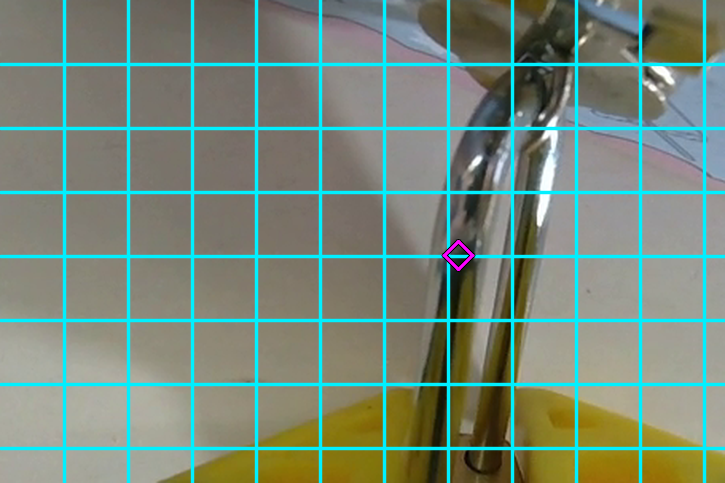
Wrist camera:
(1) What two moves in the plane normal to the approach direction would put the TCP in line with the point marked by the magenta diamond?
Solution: 0.1 cm to the left; 4.1 cm up.
